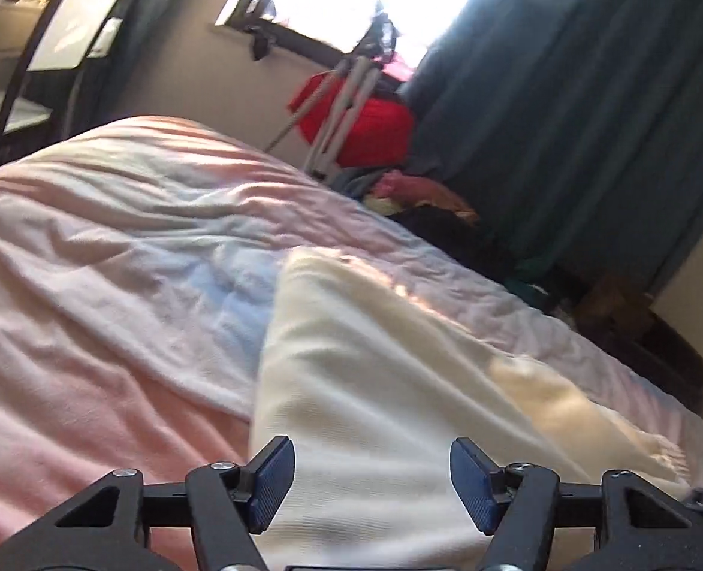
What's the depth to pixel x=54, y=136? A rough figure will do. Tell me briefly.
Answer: Approximately 4ft.
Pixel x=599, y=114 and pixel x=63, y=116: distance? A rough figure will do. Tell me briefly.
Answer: The distance is about 7ft.
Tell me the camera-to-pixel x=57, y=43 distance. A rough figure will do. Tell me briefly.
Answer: Somewhere near 3ft.
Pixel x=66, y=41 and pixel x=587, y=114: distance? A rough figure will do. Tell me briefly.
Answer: I get 6ft.
